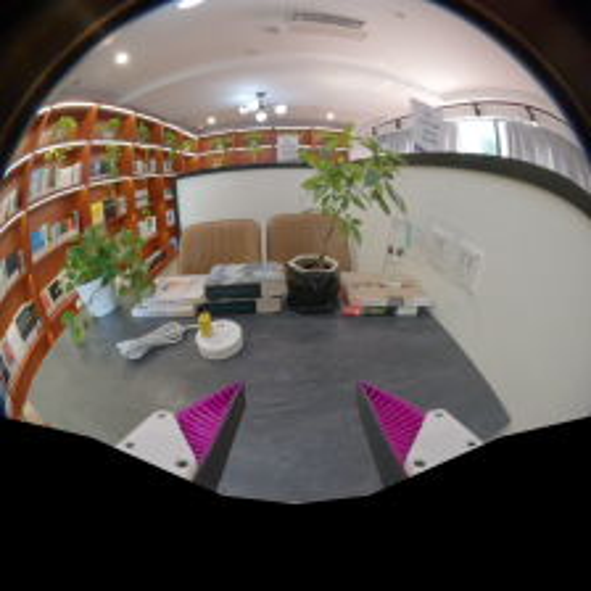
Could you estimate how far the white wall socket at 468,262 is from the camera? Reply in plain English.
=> 40.8 cm.
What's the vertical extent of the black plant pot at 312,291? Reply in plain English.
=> Its top is 11.4 cm up.
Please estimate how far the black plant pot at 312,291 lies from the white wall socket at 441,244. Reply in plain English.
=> They're about 36.3 cm apart.
